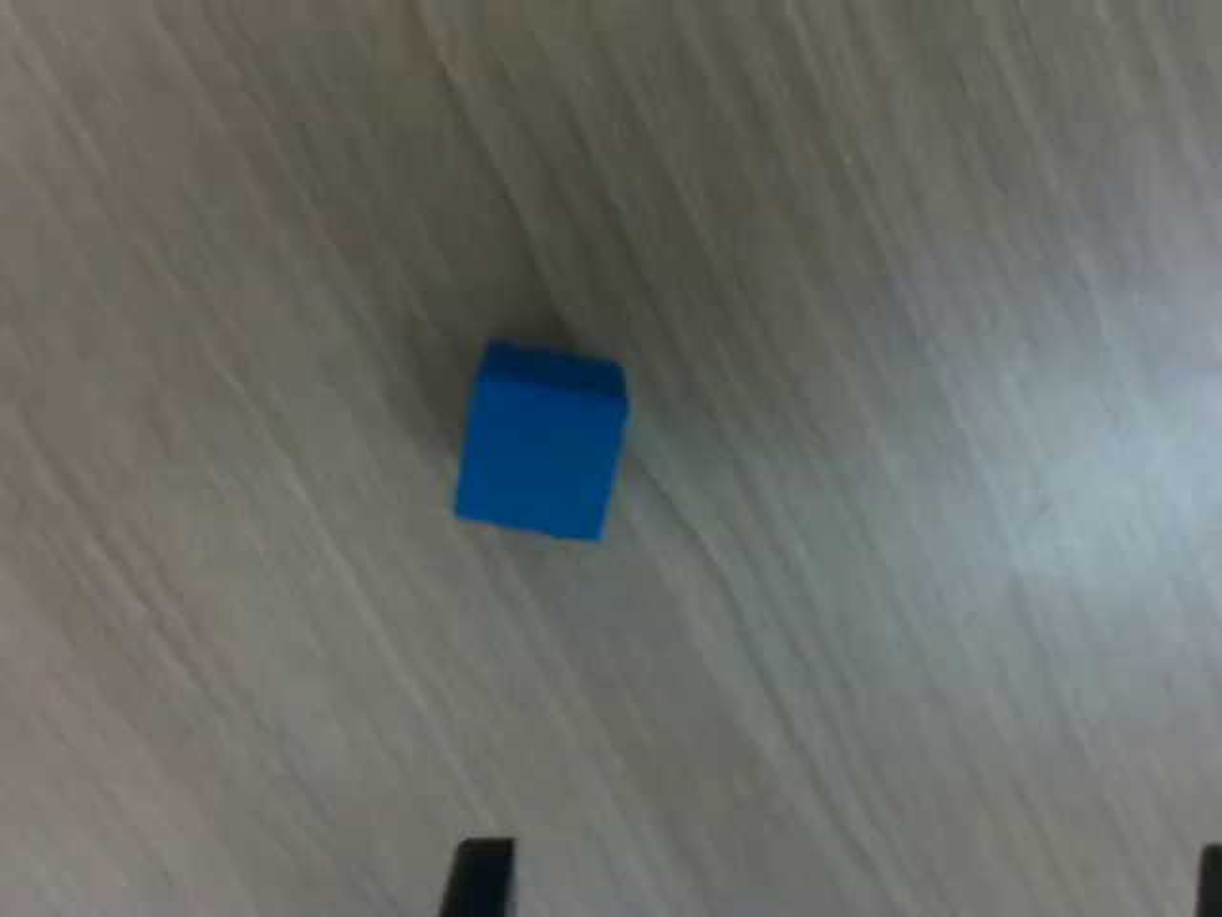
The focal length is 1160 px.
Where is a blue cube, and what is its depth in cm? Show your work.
Pixel: (548, 411)
Edge pixels: (469, 427), (617, 456)
Apparent size = sqrt((617 - 469)^2 + (456 - 427)^2) = 151 px
Physical size ≈ 2.4 cm
Depth = focal length * physical size / apparent size = 1160 * 2.4 / 151 = 18.4 cm
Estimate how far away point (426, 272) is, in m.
0.206
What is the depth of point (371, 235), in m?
0.203
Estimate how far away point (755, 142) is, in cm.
20.0
